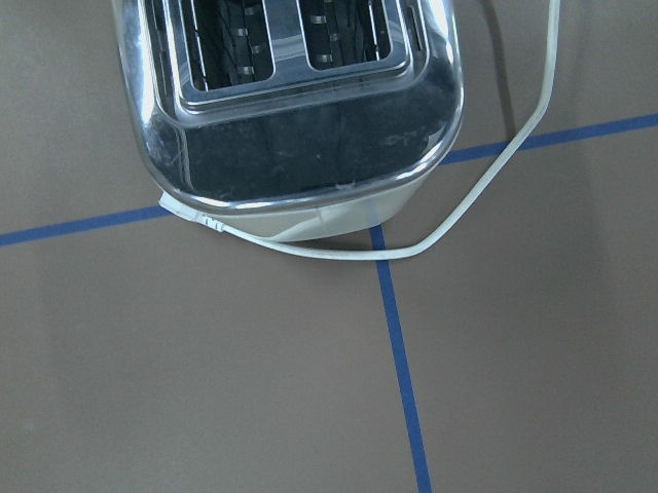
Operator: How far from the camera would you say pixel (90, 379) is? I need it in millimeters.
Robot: 388mm
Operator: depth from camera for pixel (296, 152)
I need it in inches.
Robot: 8.2in
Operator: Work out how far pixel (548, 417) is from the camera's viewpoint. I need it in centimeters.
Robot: 37.3cm
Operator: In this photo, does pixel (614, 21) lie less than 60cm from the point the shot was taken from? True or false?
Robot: True
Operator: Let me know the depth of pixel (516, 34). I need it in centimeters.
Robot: 39.4cm
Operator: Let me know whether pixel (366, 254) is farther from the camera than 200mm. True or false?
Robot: True
